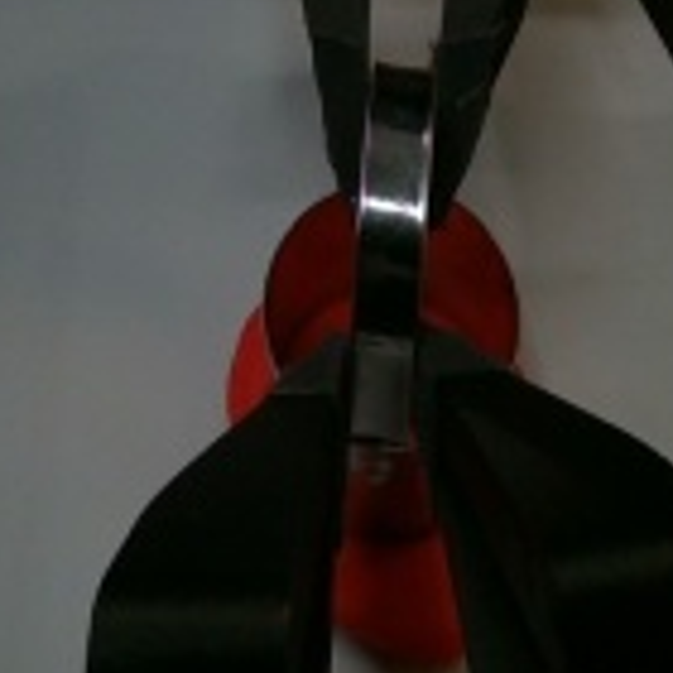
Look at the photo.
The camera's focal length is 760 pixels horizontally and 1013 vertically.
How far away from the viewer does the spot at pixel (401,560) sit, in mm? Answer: about 155 mm
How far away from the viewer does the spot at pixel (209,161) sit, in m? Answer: about 0.223 m
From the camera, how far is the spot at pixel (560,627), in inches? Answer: about 2.9 in
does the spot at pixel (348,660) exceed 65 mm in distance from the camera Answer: yes
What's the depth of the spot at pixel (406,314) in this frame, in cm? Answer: about 13.3 cm
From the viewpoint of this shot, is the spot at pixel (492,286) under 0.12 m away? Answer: no
